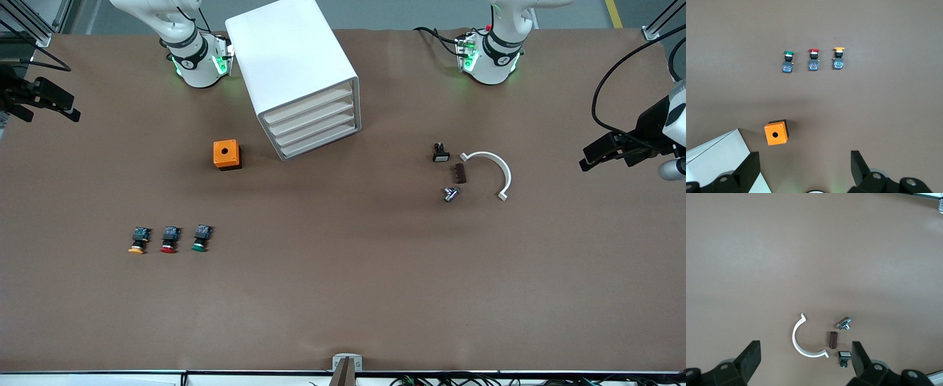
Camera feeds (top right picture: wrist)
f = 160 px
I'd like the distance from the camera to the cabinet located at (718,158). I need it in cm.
48.3 cm.
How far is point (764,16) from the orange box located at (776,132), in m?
0.444 m.
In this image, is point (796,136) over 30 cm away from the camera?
Yes.
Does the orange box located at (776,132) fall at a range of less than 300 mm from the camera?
No.
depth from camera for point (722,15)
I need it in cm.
58.5 cm.
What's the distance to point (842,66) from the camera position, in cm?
58.1 cm.
